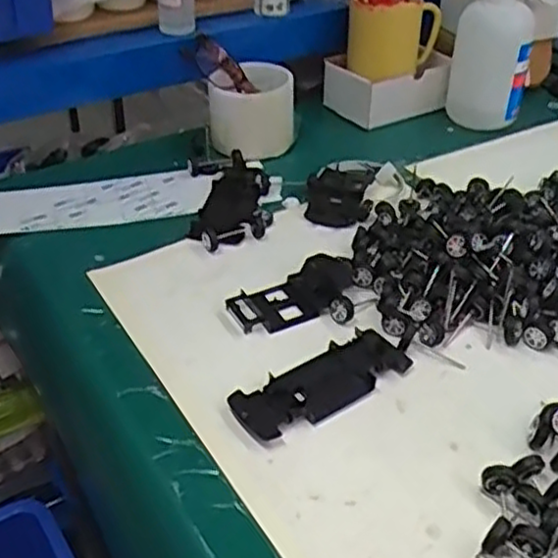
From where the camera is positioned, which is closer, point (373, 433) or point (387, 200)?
point (373, 433)

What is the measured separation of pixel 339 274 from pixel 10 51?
39.7 cm

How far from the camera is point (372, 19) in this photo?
775 mm

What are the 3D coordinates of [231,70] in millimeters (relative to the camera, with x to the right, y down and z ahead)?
(-48, -214, 747)

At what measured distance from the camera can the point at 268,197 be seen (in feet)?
2.243

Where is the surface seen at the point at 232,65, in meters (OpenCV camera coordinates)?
(-0.048, -0.221, 0.752)

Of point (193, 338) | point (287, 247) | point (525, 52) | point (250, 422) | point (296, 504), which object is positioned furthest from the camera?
point (525, 52)

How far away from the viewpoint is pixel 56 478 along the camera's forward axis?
3.294ft

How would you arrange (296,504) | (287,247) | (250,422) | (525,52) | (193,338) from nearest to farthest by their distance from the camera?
(296,504) < (250,422) < (193,338) < (287,247) < (525,52)

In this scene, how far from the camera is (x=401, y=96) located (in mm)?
810

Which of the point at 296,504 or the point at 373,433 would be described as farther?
the point at 373,433

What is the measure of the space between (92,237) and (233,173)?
165 mm

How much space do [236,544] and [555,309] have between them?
0.277 m

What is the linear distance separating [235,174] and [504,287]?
0.960 feet

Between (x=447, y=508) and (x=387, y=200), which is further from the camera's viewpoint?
(x=387, y=200)

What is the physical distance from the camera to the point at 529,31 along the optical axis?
0.761m

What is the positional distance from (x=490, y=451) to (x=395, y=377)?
3.12 inches

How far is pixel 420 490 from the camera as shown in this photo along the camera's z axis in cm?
42.9

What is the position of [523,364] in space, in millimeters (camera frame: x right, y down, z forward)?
(169, 59, 515)

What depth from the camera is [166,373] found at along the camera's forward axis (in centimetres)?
48.7

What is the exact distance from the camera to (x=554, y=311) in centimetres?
52.0

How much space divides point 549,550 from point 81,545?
2.712 feet

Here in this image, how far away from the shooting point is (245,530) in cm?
40.2
